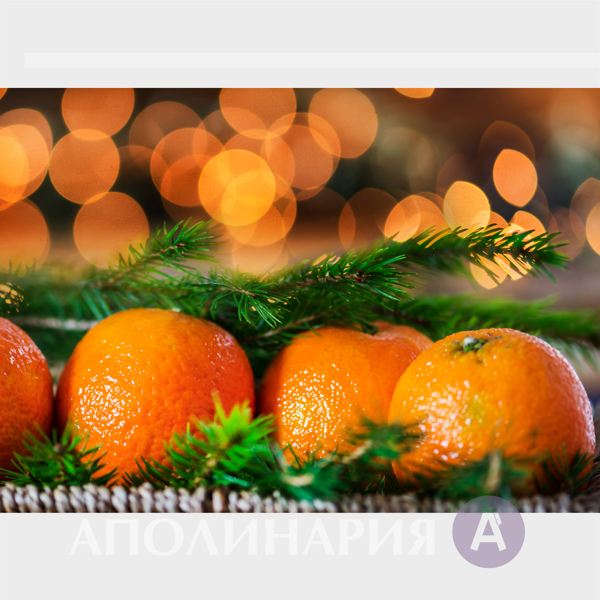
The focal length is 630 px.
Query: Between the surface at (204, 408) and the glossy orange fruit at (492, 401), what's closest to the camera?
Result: glossy orange fruit at (492, 401)
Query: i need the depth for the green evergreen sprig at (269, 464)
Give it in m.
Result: 0.210
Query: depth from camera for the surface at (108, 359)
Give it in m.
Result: 0.228
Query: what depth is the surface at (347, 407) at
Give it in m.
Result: 0.228
